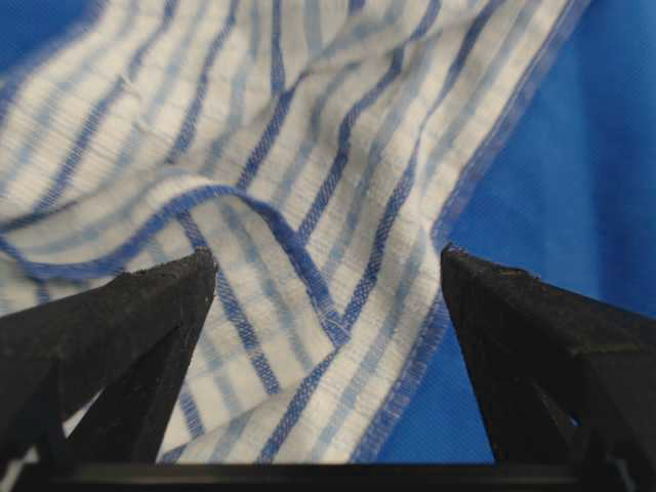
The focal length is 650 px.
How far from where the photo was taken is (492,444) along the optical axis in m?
0.127

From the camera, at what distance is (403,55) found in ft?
0.760

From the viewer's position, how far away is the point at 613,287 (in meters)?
0.215

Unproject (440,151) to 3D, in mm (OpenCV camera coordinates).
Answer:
(43, -32, 229)

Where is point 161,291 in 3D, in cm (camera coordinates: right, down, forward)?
(-3.1, 1.0, 12.9)

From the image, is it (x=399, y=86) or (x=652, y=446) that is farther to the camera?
(x=399, y=86)

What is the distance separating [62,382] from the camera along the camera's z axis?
0.302ft

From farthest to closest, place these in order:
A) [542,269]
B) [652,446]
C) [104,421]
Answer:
[542,269] > [104,421] > [652,446]

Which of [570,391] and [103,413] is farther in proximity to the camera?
[103,413]

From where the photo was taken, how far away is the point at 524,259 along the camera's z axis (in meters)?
0.218

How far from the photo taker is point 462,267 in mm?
143

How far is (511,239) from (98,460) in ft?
0.491

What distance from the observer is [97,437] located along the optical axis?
0.413 feet

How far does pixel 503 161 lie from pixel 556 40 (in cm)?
4.9

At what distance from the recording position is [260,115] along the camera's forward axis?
23.0cm

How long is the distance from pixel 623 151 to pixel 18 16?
21.6 cm

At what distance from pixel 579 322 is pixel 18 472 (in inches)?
3.35

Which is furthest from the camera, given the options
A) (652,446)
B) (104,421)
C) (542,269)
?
(542,269)

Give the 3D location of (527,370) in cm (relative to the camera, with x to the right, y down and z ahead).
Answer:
(3.5, 2.1, 10.7)

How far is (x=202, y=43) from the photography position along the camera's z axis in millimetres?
234

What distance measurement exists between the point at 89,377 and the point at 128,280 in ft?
0.118

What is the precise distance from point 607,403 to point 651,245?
0.148 m

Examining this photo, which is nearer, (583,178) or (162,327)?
(162,327)
